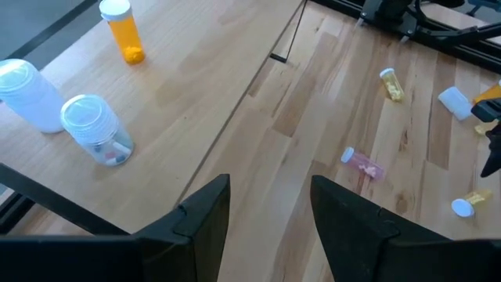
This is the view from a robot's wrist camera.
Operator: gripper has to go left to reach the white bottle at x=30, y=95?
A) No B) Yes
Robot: B
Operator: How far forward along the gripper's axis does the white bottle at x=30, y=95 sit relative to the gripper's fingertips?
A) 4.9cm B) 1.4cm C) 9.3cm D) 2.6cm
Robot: C
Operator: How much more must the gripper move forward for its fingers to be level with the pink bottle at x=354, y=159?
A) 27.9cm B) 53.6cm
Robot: A
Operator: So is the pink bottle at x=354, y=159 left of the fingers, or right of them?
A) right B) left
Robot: A
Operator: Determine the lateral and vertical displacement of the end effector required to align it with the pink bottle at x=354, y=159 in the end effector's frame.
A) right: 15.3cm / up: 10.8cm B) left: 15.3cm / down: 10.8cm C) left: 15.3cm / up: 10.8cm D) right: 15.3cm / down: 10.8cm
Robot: D
